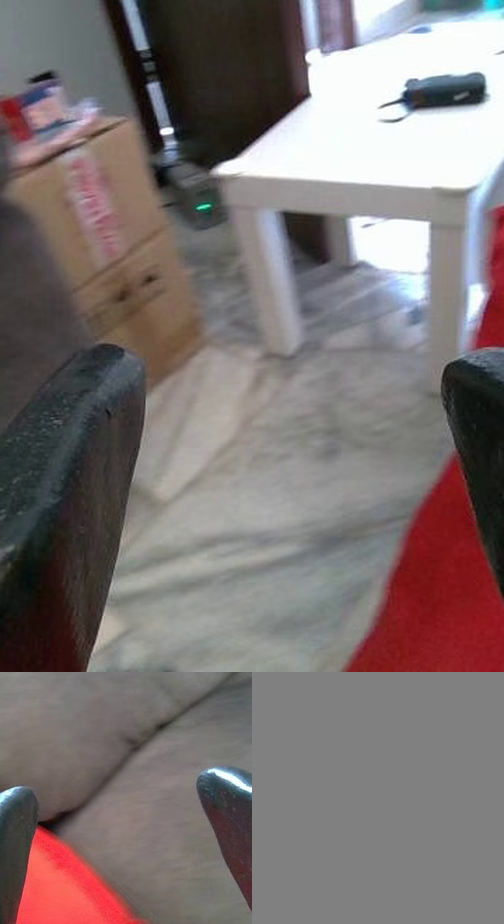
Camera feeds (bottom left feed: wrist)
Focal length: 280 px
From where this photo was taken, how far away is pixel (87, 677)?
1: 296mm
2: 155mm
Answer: 1: 296mm
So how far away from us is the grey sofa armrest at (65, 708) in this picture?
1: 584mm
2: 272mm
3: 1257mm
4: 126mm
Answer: 2: 272mm
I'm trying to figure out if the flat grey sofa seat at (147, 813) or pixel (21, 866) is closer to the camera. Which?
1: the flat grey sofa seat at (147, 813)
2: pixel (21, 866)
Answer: 2: pixel (21, 866)
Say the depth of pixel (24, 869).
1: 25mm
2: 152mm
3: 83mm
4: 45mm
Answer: 3: 83mm
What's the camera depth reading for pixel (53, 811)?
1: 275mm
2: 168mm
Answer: 1: 275mm
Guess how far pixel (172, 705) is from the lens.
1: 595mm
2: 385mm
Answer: 2: 385mm
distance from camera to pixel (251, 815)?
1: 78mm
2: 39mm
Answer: 1: 78mm
